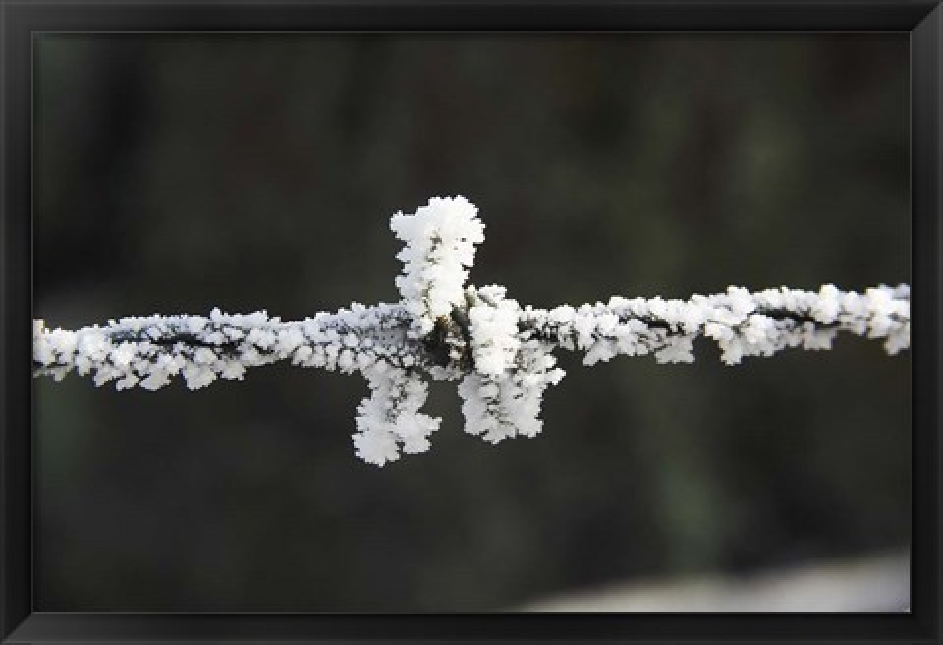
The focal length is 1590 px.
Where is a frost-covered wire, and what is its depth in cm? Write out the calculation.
Pixel: (458, 339)
Edges: (34, 356), (906, 315)
Apparent size = √((906 - 34)² + (356 - 315)²) = 873 px
Actual size ≈ 14.0 cm
Distance from the camera = focal length × actual size / apparent size = 1590 × 14.0 / 873 = 25.5 cm
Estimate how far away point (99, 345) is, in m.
0.26
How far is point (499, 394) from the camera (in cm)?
25.6
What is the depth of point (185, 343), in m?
0.25
